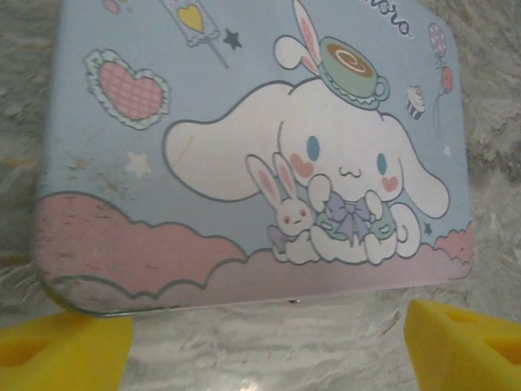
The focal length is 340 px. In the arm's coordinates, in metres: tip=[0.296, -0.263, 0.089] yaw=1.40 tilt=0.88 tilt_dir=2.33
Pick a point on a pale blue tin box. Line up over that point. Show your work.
Pale blue tin box: at (242, 156)
Where the gripper would land: (267, 319)
Gap right in the picture ~ -0.010 m
Gap up in the picture ~ 0.043 m
Picture right, in the arm's axes = (cos(yaw), sin(yaw)) = (cos(1.40), sin(1.40)) = (0.170, 0.985)
Picture up, in the arm's axes = (-sin(yaw), cos(yaw)) = (-0.985, 0.170)
Move = gap right * picture right + gap up * picture up = -0.010 * (0.170, 0.985) + 0.043 * (-0.985, 0.170) = (-0.044, -0.003) m
Goal = tip + move = (0.296, -0.263) + (-0.044, -0.003) = (0.252, -0.266) m
Distance to move = sqrt((-0.044)**2 + (-0.003)**2) = 0.044 m
Lined up to begin with (within 0.02 m)? 0.044 >= 0.02, so no
